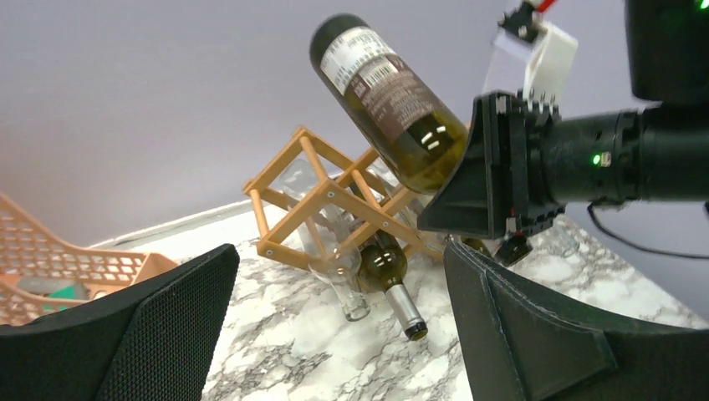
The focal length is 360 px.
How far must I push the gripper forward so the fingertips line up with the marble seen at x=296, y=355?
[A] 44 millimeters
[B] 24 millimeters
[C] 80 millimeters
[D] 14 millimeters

C

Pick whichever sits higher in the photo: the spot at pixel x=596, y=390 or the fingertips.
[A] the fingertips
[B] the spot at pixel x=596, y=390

A

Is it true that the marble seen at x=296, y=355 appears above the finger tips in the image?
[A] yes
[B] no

B

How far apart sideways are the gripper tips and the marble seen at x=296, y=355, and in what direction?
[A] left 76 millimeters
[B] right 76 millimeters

A

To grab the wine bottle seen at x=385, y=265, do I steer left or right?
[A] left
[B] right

B

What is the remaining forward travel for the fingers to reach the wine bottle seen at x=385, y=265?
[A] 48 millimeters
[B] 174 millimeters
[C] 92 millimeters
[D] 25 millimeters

B

